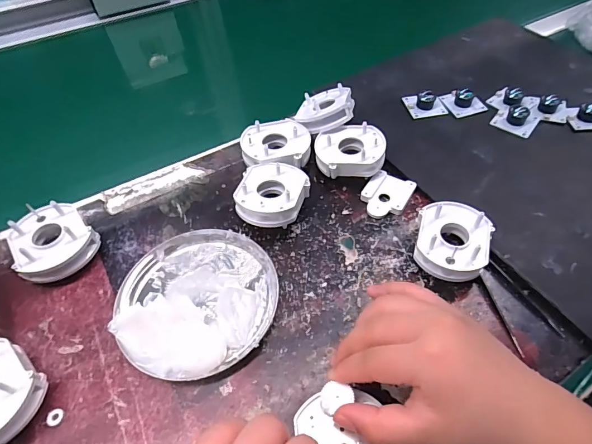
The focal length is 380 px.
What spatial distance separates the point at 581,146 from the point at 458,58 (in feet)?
0.681

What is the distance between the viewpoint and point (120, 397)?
0.931 ft

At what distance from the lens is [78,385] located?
0.291 m

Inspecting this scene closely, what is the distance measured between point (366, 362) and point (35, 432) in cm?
23.6

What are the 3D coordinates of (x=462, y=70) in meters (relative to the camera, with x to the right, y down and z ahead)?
(0.226, -0.205, 0.499)

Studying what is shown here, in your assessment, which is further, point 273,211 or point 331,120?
point 331,120

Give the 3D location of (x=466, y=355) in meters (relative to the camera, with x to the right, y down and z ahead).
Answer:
(0.089, 0.070, 0.193)

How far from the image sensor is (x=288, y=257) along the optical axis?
1.133ft

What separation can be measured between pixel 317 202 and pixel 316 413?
20.4cm

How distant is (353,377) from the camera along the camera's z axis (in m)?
0.222

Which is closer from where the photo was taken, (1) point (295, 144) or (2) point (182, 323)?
(2) point (182, 323)

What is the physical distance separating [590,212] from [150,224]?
42.2 centimetres

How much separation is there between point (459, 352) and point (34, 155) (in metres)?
0.968

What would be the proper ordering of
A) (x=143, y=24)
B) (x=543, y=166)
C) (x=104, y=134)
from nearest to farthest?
(x=543, y=166), (x=143, y=24), (x=104, y=134)

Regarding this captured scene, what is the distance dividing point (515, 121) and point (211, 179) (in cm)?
34.9

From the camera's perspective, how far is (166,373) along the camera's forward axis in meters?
0.280

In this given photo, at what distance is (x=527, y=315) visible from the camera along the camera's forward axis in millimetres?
294

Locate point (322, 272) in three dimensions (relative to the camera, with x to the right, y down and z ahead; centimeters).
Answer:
(2.4, 4.4, 33.4)

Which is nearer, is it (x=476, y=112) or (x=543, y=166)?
(x=543, y=166)

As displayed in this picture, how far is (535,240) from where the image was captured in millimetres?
328

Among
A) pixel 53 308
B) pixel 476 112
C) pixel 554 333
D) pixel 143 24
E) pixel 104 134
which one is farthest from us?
pixel 104 134

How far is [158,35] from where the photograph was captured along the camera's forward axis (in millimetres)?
725

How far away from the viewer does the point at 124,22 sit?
0.678 metres
